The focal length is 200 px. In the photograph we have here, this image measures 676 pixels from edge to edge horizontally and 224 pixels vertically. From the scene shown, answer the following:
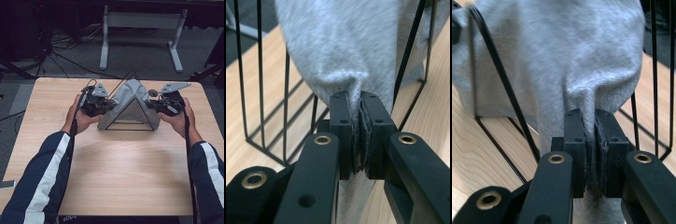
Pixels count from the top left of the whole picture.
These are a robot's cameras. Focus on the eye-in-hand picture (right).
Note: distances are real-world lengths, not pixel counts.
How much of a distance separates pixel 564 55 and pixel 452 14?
88mm

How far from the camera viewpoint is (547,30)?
0.139m

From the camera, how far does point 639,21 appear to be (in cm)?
12.5

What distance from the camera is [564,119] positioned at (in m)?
0.094

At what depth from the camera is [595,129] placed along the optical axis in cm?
9.5

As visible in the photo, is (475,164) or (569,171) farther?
(475,164)

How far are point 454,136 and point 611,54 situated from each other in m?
0.212

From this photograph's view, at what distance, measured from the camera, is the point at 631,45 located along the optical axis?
122 millimetres

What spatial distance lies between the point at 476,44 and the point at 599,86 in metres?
0.112

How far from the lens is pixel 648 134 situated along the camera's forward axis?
10.32 inches

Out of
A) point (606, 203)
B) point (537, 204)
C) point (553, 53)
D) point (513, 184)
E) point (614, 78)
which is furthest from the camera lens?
point (513, 184)

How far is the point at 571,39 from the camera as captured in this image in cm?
13.7

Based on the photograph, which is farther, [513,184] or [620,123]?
[620,123]

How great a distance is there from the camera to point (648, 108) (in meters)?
0.287

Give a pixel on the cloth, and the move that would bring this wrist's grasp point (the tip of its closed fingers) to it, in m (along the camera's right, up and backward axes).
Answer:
(559, 51), offset (-0.015, 0.047, -0.026)

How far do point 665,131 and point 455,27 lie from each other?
259 millimetres

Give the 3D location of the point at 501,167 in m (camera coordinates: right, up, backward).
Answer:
(-0.068, -0.062, -0.227)

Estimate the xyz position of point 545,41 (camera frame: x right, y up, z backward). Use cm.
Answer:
(-1.2, 4.8, -13.9)
